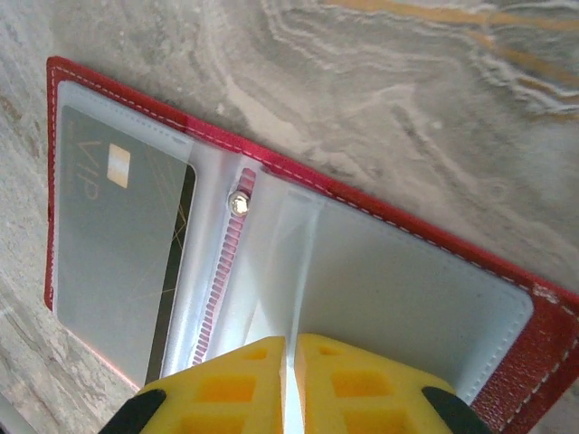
The gap between the jaw tips and the red card holder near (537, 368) is about 54 mm.
